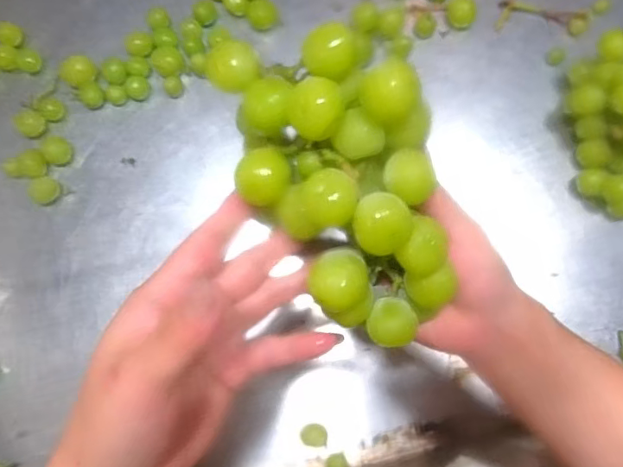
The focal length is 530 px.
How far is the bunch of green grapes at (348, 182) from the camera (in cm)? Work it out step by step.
Endpoints: (318, 26), (402, 346)
Physical size ≈ 16.0 cm
Size in pixels = sqrt((402 - 318)^2 + (346 - 26)^2) = 331 px
Distance from the camera = focal length * physical size / size in pixels = 530 * 16.0 / 331 = 25.6 cm
